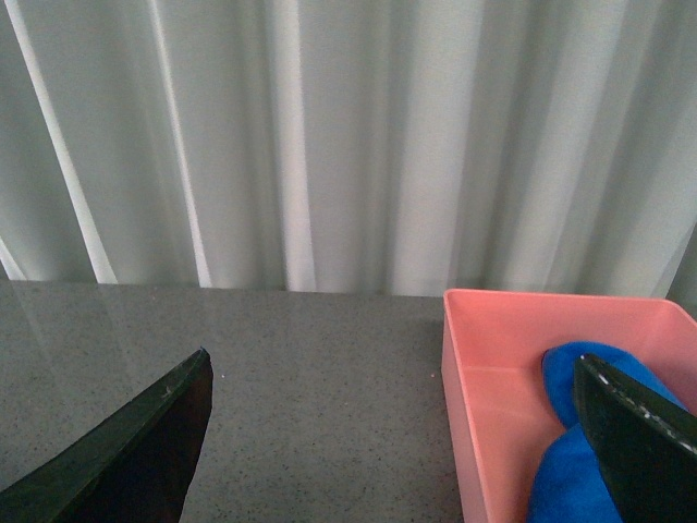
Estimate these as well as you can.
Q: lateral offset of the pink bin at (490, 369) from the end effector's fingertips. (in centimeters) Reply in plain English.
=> Approximately 15.8 centimeters to the right.
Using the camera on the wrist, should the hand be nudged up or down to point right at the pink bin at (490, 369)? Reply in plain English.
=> Should be down.
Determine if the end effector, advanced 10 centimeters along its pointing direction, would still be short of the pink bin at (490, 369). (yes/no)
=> yes
